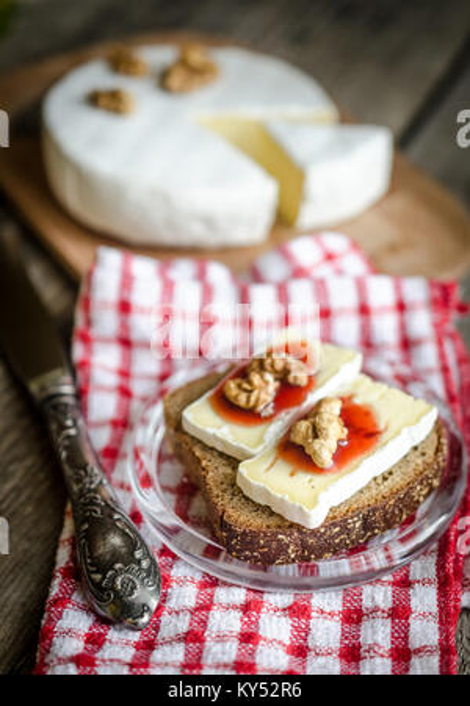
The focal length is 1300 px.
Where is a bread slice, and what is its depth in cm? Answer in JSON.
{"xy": [278, 531], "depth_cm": 54.0}
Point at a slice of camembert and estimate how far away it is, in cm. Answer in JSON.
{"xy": [351, 457], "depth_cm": 55.0}
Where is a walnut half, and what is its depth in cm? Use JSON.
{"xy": [320, 431], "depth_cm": 54.5}
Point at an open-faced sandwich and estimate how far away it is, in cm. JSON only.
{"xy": [303, 453], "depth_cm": 54.9}
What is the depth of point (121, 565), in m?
0.53
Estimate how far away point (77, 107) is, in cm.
80.4
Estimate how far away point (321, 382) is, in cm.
58.5
